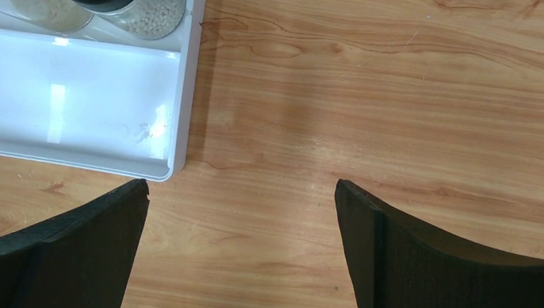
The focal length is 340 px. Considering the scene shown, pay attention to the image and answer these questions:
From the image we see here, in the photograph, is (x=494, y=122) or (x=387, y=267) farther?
(x=494, y=122)

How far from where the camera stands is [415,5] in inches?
11.63

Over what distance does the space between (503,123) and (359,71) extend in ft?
0.441

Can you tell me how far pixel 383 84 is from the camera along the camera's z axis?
30.4 centimetres

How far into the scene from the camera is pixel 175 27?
0.951 ft

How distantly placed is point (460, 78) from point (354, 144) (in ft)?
0.354

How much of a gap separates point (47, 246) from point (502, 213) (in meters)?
0.357

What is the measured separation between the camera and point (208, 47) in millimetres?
300

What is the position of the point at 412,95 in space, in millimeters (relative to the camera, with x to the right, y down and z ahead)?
(124, -52, 305)

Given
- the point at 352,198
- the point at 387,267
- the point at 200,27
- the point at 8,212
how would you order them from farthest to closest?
the point at 8,212
the point at 200,27
the point at 352,198
the point at 387,267

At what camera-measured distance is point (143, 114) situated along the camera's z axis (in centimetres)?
30.6

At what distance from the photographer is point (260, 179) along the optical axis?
0.315m

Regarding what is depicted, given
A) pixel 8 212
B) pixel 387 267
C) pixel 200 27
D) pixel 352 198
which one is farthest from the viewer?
pixel 8 212

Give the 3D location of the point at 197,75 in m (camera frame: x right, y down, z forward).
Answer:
(-0.068, -0.071, 0.303)

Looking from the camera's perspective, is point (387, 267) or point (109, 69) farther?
point (109, 69)

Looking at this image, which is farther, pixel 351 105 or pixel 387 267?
pixel 351 105

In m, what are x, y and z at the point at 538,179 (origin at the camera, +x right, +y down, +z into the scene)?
(0.236, 0.022, 0.314)

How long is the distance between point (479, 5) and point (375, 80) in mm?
107

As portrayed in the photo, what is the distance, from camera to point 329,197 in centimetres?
31.7

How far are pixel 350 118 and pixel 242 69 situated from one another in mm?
107

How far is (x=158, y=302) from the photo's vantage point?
0.331 m

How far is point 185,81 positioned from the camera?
0.271 metres

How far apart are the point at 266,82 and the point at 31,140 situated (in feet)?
0.749
